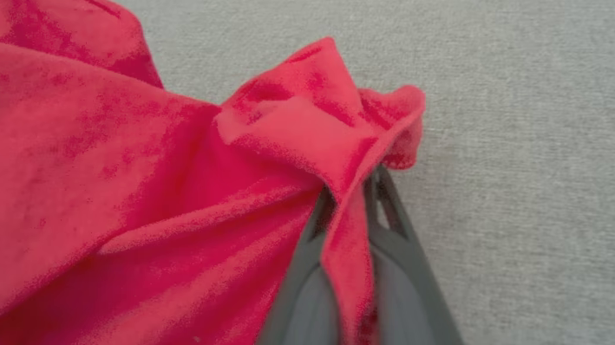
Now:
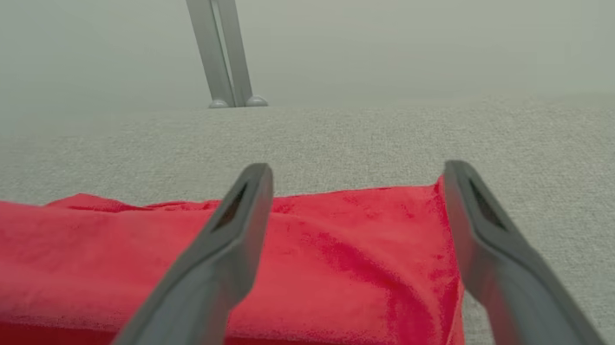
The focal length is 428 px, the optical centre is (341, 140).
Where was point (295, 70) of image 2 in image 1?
out of view
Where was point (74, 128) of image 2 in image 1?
out of view
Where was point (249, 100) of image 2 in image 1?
out of view
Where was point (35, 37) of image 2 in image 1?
out of view
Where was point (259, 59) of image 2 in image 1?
out of view
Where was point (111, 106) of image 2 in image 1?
out of view
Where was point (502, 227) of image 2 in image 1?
on the gripper
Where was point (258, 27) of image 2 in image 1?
out of view
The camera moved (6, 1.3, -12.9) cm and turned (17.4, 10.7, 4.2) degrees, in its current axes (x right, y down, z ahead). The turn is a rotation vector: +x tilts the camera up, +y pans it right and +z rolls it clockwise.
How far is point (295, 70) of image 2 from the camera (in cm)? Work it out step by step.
Same point in image 1: out of view, so can't triangulate
Depth by eye ≈ 76.6 cm
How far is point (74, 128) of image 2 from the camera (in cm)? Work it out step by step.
Same point in image 1: out of view, so can't triangulate
Depth by eye ≈ 43.9 cm
